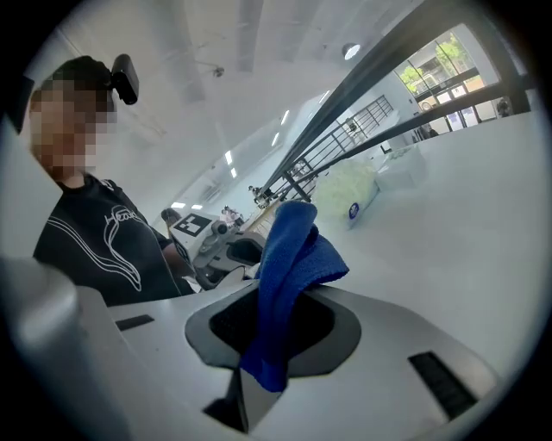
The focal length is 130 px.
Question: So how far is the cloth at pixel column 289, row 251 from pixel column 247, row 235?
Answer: 159 mm.

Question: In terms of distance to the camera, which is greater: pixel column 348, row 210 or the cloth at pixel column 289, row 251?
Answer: Pixel column 348, row 210.

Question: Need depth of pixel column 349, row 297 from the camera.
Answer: 65 mm.

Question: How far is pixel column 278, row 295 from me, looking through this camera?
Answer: 81 mm.

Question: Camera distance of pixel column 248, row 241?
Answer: 229 mm.

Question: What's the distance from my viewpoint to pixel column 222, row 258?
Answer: 195 mm.

